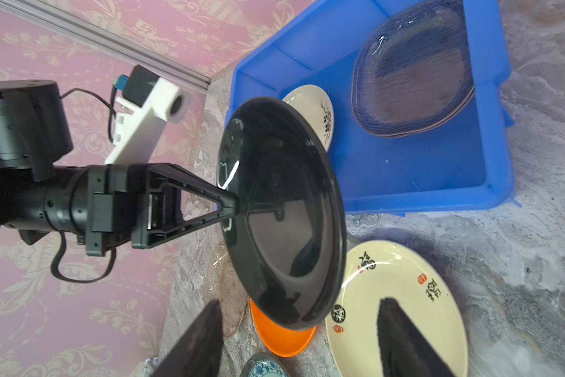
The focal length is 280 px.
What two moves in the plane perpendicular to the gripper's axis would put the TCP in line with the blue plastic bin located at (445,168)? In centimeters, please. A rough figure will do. right 15 centimeters, then down 5 centimeters
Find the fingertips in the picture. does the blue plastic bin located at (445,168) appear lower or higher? higher
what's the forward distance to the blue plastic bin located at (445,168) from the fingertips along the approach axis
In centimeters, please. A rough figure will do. roughly 18 centimeters
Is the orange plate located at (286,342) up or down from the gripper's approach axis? down
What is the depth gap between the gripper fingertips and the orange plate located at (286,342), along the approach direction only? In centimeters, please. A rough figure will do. roughly 17 centimeters
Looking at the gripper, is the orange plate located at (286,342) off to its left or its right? left
